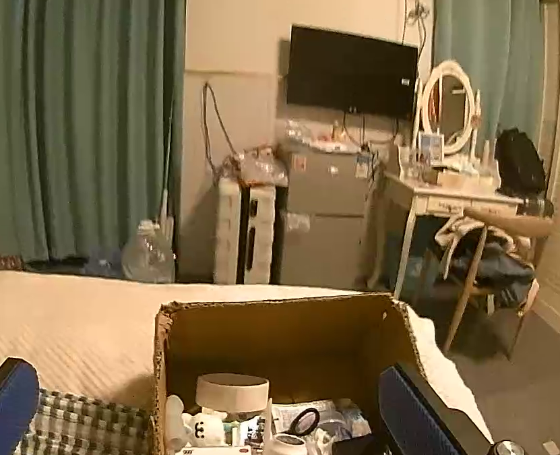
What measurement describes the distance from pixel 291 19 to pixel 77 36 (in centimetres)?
112.1

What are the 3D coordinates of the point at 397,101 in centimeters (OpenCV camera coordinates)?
(64.9, -67.0, 210.4)

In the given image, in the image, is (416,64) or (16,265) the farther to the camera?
(416,64)

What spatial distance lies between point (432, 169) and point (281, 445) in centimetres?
192.9

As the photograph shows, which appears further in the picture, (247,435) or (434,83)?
(434,83)

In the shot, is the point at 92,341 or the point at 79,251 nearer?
the point at 92,341

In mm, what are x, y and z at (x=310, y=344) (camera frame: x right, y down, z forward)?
(39, 138, 484)

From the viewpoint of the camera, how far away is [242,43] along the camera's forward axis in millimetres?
1975

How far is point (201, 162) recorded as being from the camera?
214.4 cm

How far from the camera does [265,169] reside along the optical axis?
6.101 ft

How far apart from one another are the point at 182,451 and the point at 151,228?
1.488 metres

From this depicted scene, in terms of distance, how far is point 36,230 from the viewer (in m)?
2.068

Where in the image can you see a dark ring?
(305, 418)

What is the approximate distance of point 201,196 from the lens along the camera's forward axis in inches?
86.59

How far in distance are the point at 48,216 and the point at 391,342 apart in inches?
86.36

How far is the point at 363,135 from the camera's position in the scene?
217.7 centimetres

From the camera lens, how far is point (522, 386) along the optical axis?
1517mm

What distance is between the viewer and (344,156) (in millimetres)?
1853
